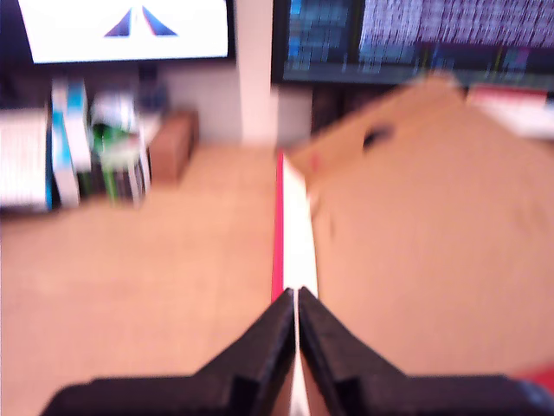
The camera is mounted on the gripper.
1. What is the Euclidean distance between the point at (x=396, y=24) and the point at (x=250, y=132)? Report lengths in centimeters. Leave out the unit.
26.1
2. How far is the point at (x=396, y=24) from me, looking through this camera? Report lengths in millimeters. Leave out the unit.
422
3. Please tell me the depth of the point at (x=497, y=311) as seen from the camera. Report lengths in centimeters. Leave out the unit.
21.3
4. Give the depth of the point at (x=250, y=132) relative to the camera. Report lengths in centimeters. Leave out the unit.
60.2
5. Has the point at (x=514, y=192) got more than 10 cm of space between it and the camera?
Yes
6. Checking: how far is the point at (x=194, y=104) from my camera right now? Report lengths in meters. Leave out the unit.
0.576
